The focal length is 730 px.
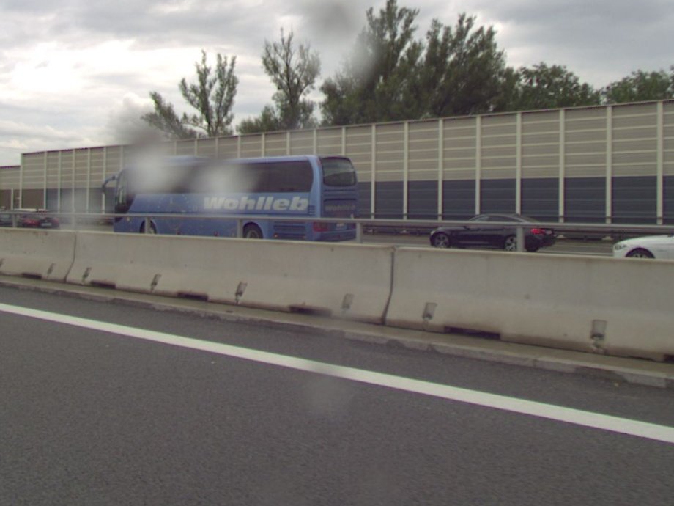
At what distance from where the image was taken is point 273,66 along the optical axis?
60.5 m

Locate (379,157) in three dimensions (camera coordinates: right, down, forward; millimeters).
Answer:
(2210, -4969, 39158)

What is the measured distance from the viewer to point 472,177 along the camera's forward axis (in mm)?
36129

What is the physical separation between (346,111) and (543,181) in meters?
36.0

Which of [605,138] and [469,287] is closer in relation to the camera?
[469,287]

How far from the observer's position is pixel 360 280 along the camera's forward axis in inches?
325

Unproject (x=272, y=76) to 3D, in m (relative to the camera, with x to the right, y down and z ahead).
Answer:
(-5.54, -14.76, 62.01)

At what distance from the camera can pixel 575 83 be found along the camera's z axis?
63.1 meters

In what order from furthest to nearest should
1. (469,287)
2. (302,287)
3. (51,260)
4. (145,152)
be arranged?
(145,152) > (51,260) > (302,287) > (469,287)

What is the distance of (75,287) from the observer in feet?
37.2

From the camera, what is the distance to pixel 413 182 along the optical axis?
37961 millimetres

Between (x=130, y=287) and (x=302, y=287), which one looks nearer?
(x=302, y=287)

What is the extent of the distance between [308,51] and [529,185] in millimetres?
32949

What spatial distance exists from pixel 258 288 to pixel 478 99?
58.2 meters

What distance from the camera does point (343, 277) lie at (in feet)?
27.5

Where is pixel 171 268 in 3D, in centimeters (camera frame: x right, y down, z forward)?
(-233, 21, 1011)

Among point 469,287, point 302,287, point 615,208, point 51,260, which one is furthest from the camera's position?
point 615,208

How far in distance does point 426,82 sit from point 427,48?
3159 mm

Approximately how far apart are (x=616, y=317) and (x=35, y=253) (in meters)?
9.38

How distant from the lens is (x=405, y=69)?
5767 cm

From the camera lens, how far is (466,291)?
24.6 ft

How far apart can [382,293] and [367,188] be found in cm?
1871

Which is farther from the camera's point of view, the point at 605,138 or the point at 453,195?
the point at 453,195
